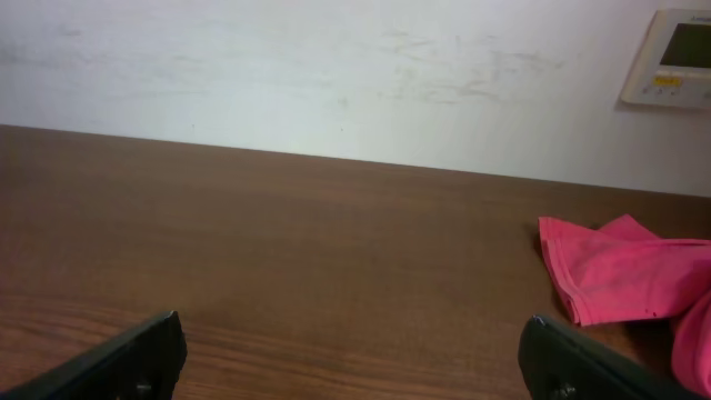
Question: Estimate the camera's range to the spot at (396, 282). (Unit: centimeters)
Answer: Estimated at 36.5 centimeters.

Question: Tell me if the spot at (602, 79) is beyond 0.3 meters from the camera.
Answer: Yes

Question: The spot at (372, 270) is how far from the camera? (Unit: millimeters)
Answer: The spot at (372, 270) sits about 380 millimeters away.

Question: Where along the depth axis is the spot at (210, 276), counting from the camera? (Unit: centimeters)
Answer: 35.7 centimeters or so.

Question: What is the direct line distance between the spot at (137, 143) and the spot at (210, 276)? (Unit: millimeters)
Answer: About 410 millimeters.

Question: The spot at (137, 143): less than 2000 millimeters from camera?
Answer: Yes

